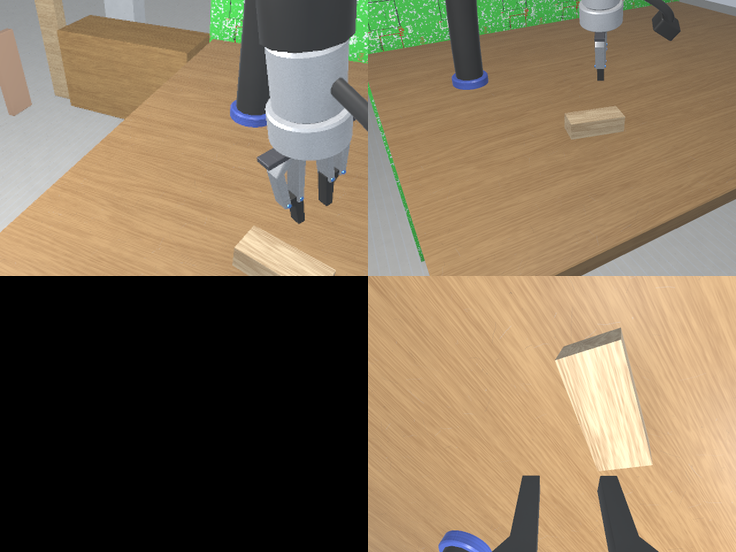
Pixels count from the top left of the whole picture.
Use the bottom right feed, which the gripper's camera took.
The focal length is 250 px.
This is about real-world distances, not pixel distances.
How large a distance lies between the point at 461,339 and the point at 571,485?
0.636ft

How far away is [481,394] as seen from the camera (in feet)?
0.81

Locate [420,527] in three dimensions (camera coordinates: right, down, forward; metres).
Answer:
(-0.229, 0.197, 0.428)

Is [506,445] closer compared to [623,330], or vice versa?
[623,330]

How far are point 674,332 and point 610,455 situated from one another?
10.6 centimetres

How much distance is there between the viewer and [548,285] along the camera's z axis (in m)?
0.18

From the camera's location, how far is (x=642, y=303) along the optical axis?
0.17 m

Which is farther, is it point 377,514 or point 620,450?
point 377,514

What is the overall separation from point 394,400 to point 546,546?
11.33 inches

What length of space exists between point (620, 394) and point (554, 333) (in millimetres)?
72

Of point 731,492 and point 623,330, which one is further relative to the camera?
point 731,492

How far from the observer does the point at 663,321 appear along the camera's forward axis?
175 millimetres

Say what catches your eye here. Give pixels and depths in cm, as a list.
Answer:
- block (606, 400): 18.1 cm

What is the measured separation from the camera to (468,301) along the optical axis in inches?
7.84

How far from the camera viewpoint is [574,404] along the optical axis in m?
0.19

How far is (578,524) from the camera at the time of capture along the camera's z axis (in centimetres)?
32.1

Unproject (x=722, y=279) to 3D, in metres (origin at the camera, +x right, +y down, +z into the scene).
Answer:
(0.108, -0.085, 0.155)

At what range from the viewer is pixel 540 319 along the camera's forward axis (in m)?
0.19
